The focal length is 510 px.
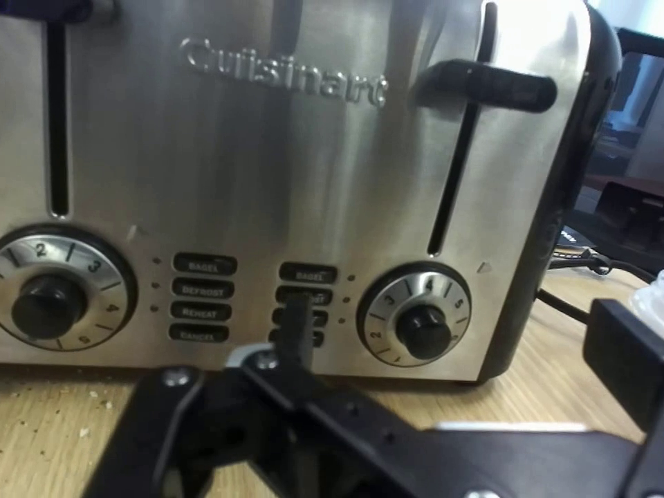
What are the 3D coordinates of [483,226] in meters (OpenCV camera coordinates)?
(0.063, -0.009, 0.208)

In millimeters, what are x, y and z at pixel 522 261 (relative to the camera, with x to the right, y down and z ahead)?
(84, 5, 220)

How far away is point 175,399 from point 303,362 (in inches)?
1.39

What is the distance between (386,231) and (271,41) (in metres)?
0.082

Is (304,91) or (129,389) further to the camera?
(129,389)

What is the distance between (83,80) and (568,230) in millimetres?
518

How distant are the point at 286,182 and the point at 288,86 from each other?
34 millimetres

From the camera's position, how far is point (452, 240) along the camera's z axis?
20.9 cm

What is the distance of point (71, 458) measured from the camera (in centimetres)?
18.7

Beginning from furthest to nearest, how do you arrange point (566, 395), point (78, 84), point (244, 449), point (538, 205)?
point (566, 395) → point (538, 205) → point (78, 84) → point (244, 449)

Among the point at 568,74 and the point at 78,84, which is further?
the point at 568,74

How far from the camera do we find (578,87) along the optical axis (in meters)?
0.191

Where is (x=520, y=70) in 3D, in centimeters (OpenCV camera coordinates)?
(6.9, -6.5, 18.2)

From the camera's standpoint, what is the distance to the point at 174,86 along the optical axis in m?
0.168

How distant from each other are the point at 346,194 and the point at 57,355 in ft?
0.426

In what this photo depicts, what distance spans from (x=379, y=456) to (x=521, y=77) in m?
0.133

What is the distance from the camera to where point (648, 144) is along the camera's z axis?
6.743 ft

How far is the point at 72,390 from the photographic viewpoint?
0.713ft

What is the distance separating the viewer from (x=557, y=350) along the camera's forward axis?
314 millimetres

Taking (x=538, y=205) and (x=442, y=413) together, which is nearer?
(x=538, y=205)

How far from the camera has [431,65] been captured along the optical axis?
0.177 m

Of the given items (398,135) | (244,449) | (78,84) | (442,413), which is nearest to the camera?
(244,449)

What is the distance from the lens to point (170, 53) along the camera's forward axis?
0.164 metres
